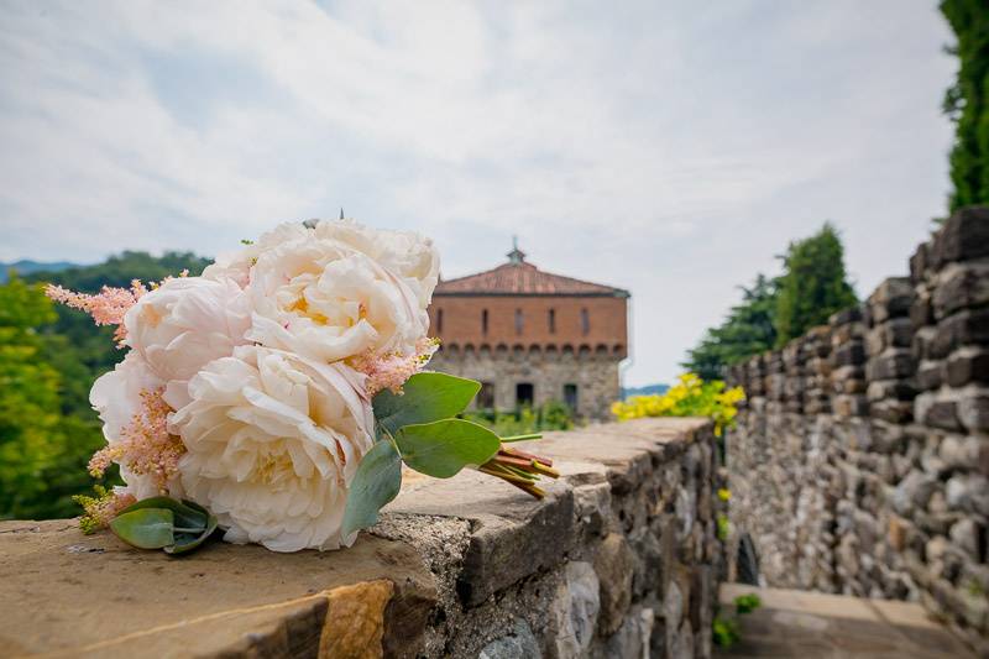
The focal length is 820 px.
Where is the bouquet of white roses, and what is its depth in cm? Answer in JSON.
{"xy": [281, 395], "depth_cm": 53.5}
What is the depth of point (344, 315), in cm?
57.4
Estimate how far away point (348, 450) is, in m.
0.550
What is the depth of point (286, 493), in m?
0.555
